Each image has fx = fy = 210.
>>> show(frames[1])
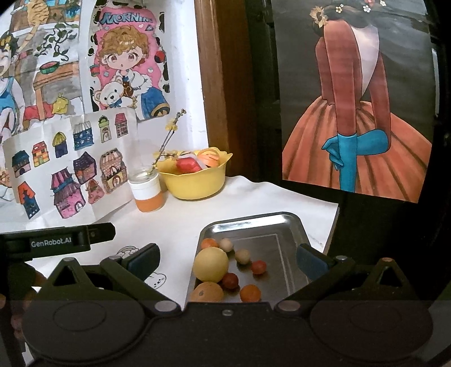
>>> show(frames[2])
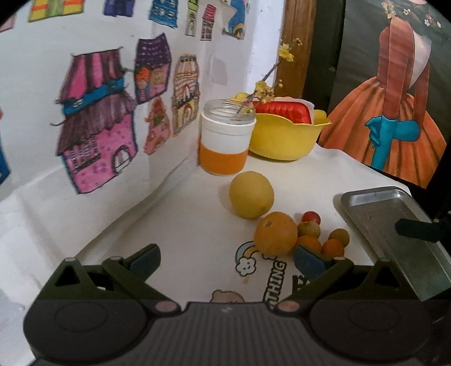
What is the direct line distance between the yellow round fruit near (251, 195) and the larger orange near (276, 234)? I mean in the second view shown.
About 5.6cm

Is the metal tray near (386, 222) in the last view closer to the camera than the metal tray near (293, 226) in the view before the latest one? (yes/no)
Yes

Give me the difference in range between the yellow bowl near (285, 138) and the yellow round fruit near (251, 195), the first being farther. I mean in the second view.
About 10.1cm

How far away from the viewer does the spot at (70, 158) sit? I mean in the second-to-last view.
About 36.0cm

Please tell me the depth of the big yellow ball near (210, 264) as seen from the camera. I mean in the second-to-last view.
About 29.9cm

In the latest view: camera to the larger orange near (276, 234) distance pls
About 19.8cm

